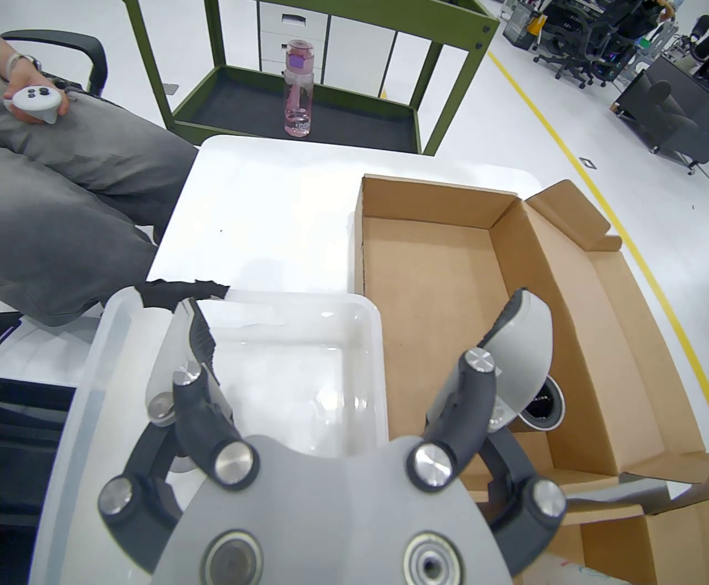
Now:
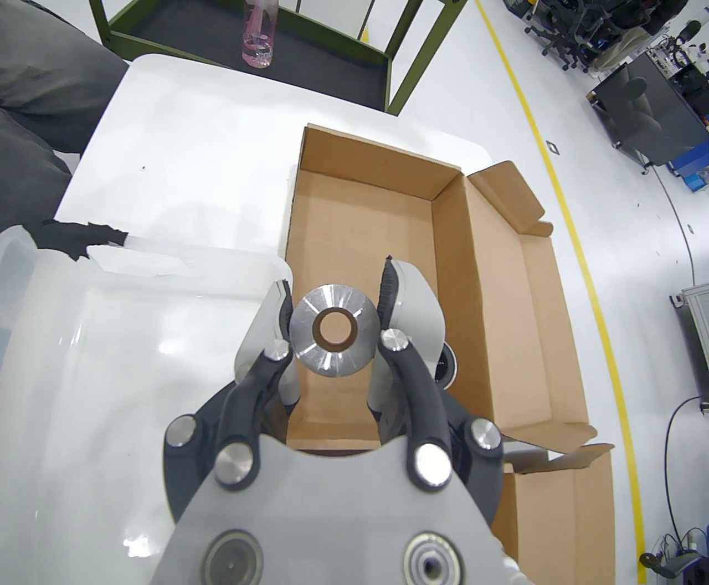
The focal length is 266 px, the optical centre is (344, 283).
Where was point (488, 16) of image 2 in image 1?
[495, 55]
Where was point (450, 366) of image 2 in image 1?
[556, 403]
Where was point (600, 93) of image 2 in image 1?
[624, 103]
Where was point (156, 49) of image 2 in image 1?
[214, 131]
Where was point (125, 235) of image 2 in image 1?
[227, 288]
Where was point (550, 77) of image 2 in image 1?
[568, 97]
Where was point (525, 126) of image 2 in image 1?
[553, 146]
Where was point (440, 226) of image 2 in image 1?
[503, 252]
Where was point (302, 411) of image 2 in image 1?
hidden
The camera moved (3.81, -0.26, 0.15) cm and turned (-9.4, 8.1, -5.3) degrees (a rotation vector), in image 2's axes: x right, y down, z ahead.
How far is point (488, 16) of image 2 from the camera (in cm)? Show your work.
Same point in image 1: (495, 55)
Lens distortion: too large to triangulate
Estimated depth ≈ 245.7 cm
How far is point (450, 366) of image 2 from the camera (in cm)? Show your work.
Same point in image 1: (556, 403)
Lens distortion: too large to triangulate
Estimated depth ≈ 24.6 cm
